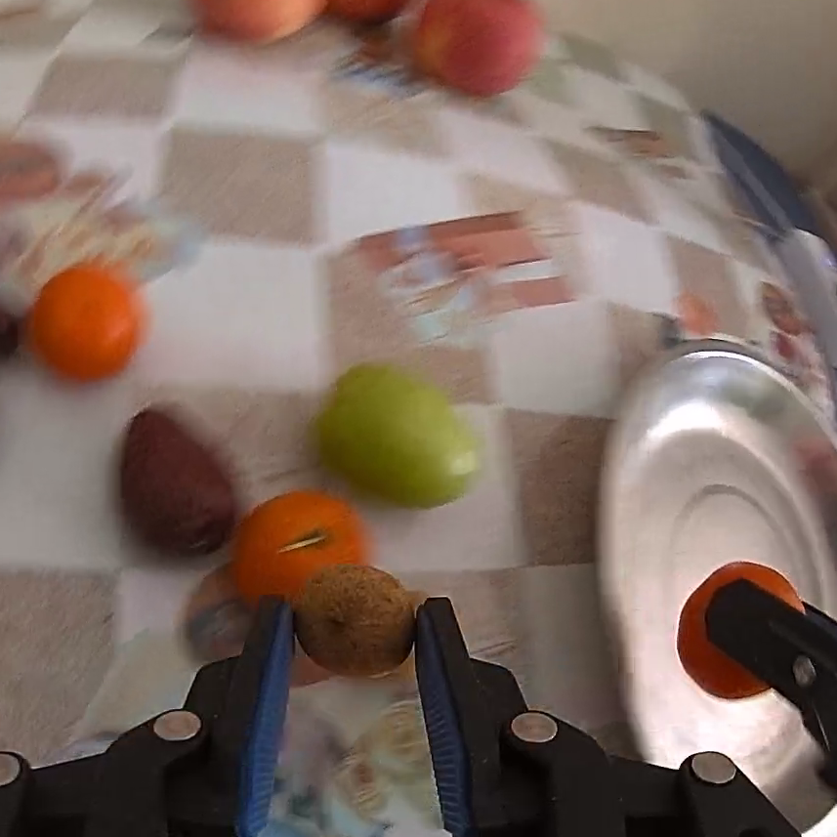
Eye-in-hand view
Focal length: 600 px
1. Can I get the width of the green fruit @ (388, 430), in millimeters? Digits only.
46
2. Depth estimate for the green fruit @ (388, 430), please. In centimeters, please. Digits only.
16.0
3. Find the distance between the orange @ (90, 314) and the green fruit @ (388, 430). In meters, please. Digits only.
0.088
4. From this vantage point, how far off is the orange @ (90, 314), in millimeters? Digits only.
151
